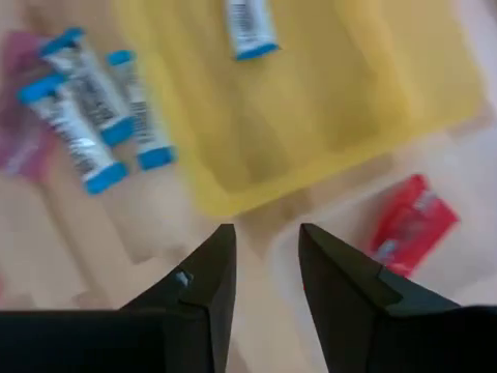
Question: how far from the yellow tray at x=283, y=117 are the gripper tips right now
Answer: 170 mm

